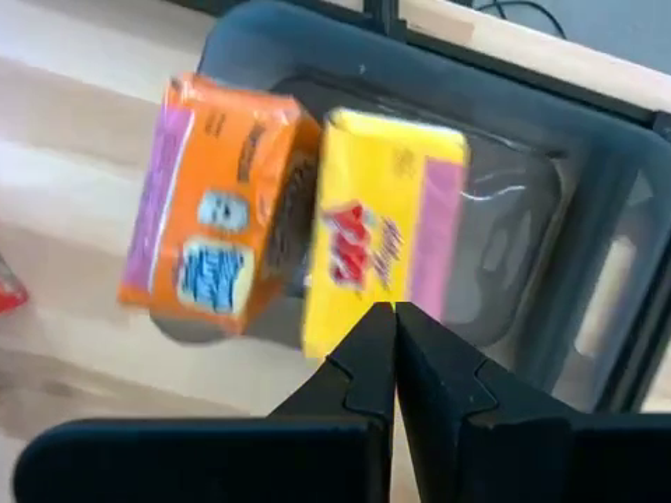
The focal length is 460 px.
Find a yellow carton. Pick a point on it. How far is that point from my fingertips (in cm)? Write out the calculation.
Where the fingertips would meet: pixel (404, 325), depth: about 10.9 cm
Yellow carton: pixel (394, 161), depth: about 13.4 cm
Forward = object depth - fingertip depth = 13.4 - 10.9 = 2.5 cm
Right of the fingertips: about 0.0 cm
Down from the fingertips: about -4.4 cm
Straight-line distance = sqrt(forward^2 + right^2 + down^2) = sqrt(2.5^2 + 0.0^2 + (-4.4)^2) = 5.1 cm
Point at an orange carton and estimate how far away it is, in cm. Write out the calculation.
Pixel: (224, 222)
Edges: (202, 317), (253, 92)
Size in the image = sqrt((253 - 202)^2 + (317 - 92)^2) = 231 px
Real size: about 6.8 cm
Distance from the camera = focal length * real size / size in the image = 460 * 6.8 / 231 = 13.5 cm
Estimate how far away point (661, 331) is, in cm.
26.0
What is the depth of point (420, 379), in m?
0.080
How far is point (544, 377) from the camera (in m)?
0.262
